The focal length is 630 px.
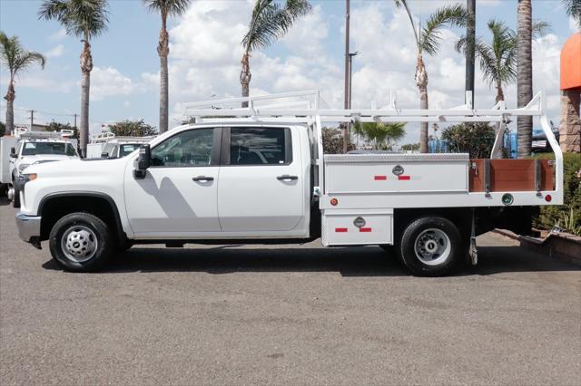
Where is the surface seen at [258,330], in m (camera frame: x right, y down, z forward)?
(-0.29, 1.23, 5.64)

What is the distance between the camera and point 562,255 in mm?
9188

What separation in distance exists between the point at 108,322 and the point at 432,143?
21.8 m

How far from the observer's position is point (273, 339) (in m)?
5.38

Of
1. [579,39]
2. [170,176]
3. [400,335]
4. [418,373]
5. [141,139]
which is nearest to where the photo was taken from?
[418,373]

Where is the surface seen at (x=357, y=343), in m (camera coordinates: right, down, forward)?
(0.55, 1.26, 5.25)

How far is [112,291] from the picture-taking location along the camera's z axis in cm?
713

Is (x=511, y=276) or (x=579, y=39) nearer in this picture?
(x=511, y=276)

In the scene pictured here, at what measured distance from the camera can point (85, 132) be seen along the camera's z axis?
27.4m

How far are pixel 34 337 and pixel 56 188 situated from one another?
2.94 m

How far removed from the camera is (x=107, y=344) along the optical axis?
5.19 meters

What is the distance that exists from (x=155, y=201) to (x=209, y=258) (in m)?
1.68

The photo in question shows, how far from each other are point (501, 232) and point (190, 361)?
825cm

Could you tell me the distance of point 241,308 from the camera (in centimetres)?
639

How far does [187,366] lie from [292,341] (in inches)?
40.0

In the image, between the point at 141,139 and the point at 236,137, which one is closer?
the point at 236,137

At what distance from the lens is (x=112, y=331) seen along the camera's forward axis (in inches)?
219

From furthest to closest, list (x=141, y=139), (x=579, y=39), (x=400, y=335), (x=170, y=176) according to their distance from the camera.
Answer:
(x=141, y=139) → (x=579, y=39) → (x=170, y=176) → (x=400, y=335)

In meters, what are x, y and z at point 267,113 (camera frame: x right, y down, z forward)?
(-0.31, -1.08, 8.56)

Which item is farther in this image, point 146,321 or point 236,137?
point 236,137

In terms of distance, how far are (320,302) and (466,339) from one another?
1758 millimetres

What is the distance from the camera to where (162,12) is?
2295cm

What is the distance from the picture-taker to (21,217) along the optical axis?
318 inches
